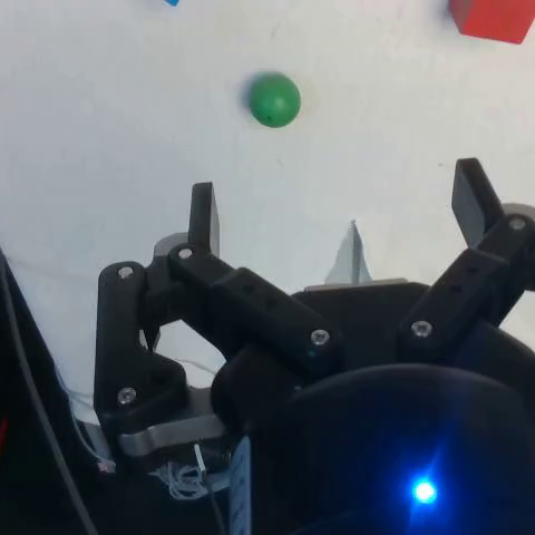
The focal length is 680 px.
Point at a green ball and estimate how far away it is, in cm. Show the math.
Pixel: (275, 100)
Opposite edges: (275, 74), (275, 127)
Span in the image = 127 - 74 = 53 px
Physical span: about 4.3 cm
Depth = focal length * physical span / span in the image = 680 * 4.3 / 53 = 55.2 cm
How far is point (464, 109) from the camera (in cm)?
60.1
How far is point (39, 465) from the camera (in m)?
1.143
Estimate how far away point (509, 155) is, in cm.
63.5
